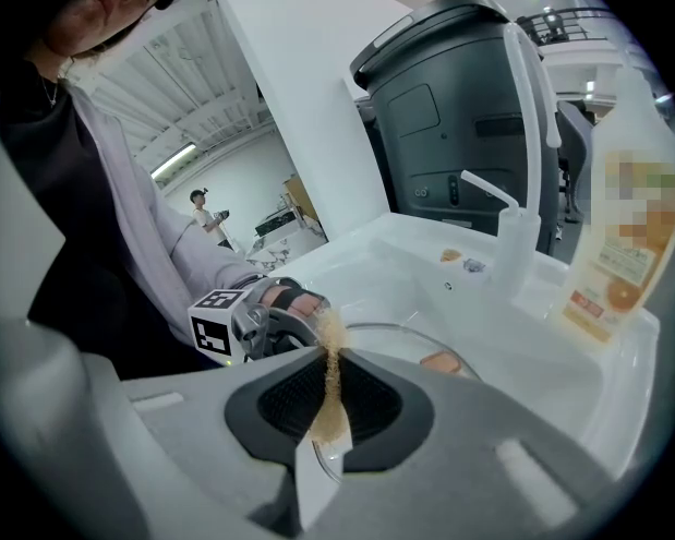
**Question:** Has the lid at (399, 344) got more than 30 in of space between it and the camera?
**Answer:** no

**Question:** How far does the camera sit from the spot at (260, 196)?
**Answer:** 115.1 in

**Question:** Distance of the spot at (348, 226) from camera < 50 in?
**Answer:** yes

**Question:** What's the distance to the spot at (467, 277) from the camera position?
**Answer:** 9.5 in

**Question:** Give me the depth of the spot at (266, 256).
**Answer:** 31.7 in

